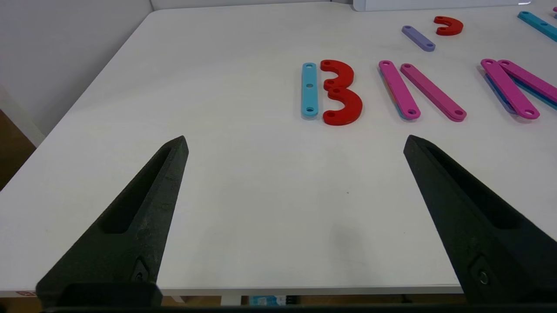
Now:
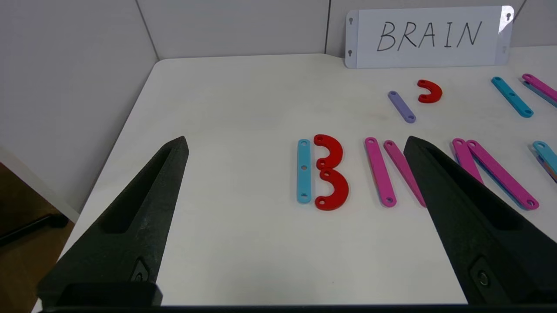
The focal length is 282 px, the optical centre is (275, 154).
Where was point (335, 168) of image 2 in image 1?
[345, 88]
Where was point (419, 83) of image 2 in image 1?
[436, 19]
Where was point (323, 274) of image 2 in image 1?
[335, 185]
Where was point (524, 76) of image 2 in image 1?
[554, 9]
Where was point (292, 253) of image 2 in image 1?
[295, 165]
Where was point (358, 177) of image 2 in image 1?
[373, 93]
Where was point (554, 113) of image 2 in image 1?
out of view
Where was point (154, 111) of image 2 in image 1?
[144, 48]
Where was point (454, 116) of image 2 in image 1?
[478, 44]
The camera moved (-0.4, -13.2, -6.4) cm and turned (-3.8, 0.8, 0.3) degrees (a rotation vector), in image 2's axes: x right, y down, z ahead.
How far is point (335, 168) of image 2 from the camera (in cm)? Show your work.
Match in image 1: (345, 88)
Lens distortion: small
With the camera's turn undone = (345, 88) rotated by (3.8, -0.8, -0.3) degrees = (342, 68)
Parallax in y = 68 - 168 = -100 px
Pixels from centre = 68 - 154 = -86 px
Depth = (focal length * move down - pixels from centre * move ahead) / parallax = (282 * (-13.2) - (-86) * (-6.4)) / (-100) = (-3722.4 - 550.4) / (-100) = -4272.8 / (-100) = 42.7 cm
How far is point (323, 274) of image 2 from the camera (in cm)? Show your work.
Match in image 1: (335, 185)
Lens distortion: small
With the camera's turn undone = (335, 185) rotated by (3.8, -0.8, -0.3) degrees = (331, 166)
Parallax in y = 166 - 274 = -108 px
Pixels from centre = 166 - 154 = 12 px
Depth = (focal length * move down - pixels from centre * move ahead) / parallax = (282 * (-13.2) - 12 * (-6.4)) / (-108) = (-3722.4 - (-76.8)) / (-108) = -3645.6 / (-108) = 33.8 cm
